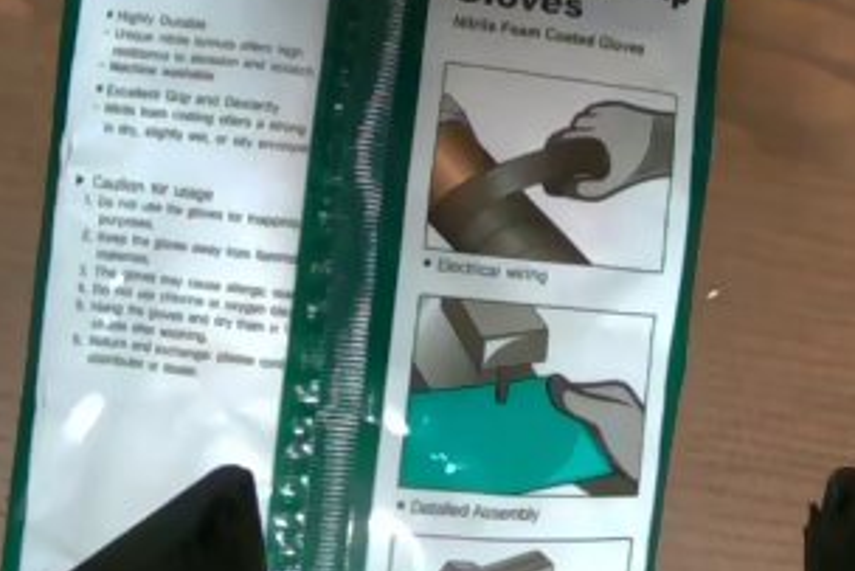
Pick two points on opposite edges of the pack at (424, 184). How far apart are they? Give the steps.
Physical size ≈ 13.3 cm
Endpoints: (55, 144), (698, 215)
Apparent size = sqrt((698 - 55)^2 + (215 - 144)^2) = 647 px
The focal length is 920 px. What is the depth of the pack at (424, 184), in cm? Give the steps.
Distance from the camera = focal length * physical size / apparent size = 920 * 13.3 / 647 = 18.9 cm
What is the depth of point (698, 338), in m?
0.213
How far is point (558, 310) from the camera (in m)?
0.190
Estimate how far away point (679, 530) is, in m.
0.213
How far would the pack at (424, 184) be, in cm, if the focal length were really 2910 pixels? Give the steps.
Distance from the camera = focal length * physical size / apparent size = 2910 * 13.3 / 647 = 59.8 cm
